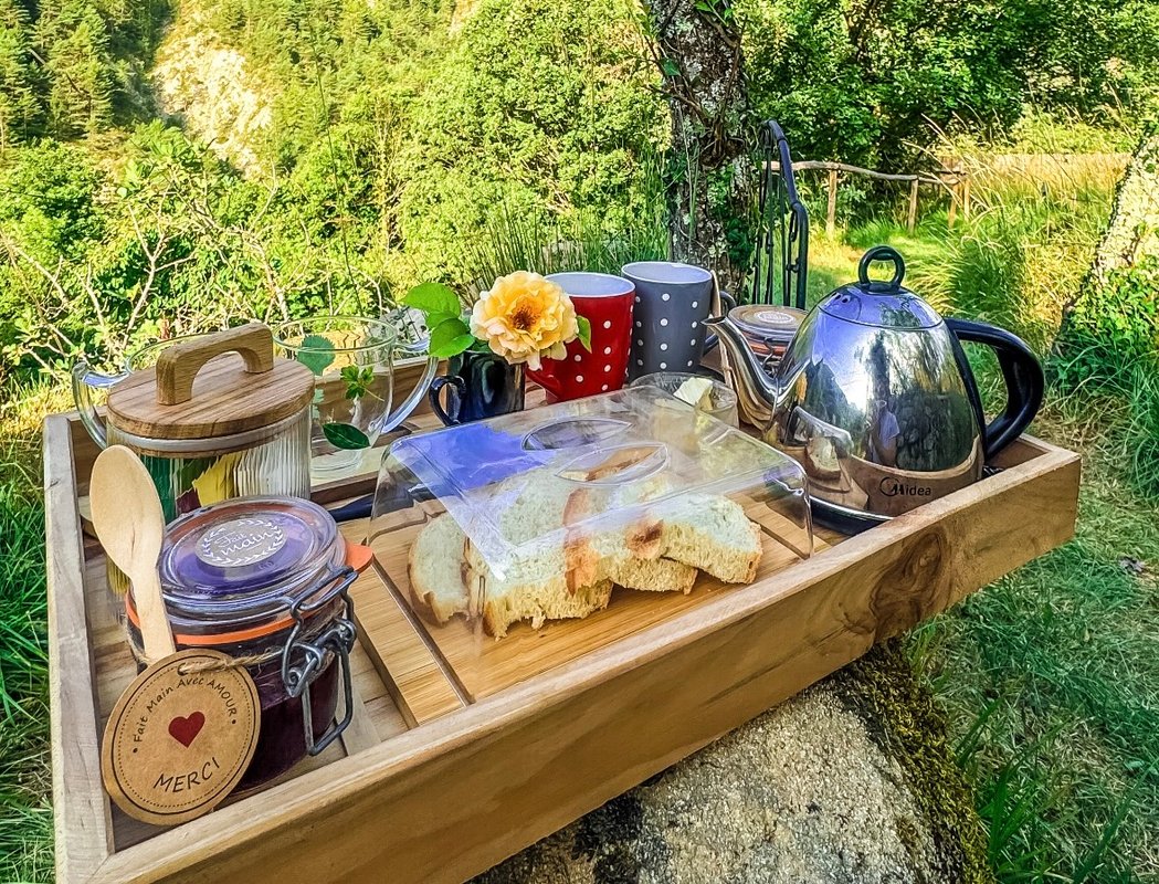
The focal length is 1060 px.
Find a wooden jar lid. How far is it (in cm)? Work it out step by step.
Position in the image: (211, 388)
Edge pixels: (109, 409), (308, 369)
Apparent size = sqrt((308 - 109)**2 + (409 - 369)**2) = 203 px
Physical size ~ 10.6 cm
Distance = focal length * physical size / apparent size = 1060 * 10.6 / 203 = 55.3 cm
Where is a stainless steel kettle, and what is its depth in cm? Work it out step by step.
Position in the image: (883, 397)
Edge pixels: (733, 378), (1034, 414)
Apparent size = sqrt((1034 - 733)**2 + (414 - 378)**2) = 303 px
Physical size ~ 18.8 cm
Distance = focal length * physical size / apparent size = 1060 * 18.8 / 303 = 65.8 cm
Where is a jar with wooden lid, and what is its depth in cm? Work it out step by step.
Position in the image: (210, 419)
Edge pixels: (77, 407), (307, 428)
Apparent size = sqrt((307 - 77)**2 + (428 - 407)**2) = 231 px
Physical size ~ 12.1 cm
Distance = focal length * physical size / apparent size = 1060 * 12.1 / 231 = 55.5 cm
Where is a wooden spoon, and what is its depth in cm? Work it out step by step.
Position in the image: (133, 538)
Edge pixels: (112, 445), (160, 659)
Apparent size = sqrt((160 - 112)**2 + (659 - 445)**2) = 219 px
Physical size ~ 9.7 cm
Distance = focal length * physical size / apparent size = 1060 * 9.7 / 219 = 46.9 cm
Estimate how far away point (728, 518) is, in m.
0.596
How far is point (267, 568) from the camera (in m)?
0.454
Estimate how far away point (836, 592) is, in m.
0.585
